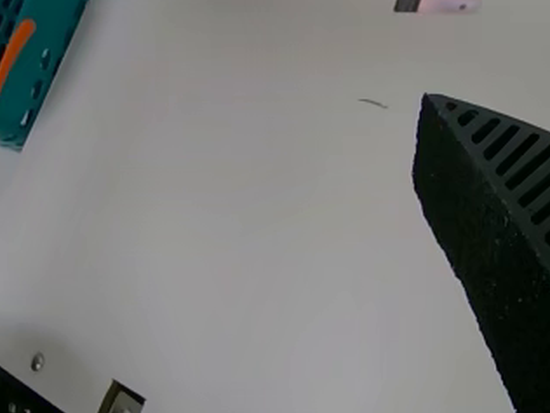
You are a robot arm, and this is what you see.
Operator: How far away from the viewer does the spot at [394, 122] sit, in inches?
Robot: 17.8 inches
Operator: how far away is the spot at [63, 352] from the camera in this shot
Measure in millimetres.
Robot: 557 millimetres
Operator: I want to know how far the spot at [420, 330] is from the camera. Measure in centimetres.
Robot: 40.6 centimetres
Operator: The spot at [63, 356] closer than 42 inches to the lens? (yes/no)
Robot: yes
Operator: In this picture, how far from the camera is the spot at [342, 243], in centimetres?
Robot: 44.8 centimetres
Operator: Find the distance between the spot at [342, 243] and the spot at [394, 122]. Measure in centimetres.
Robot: 8.6 centimetres
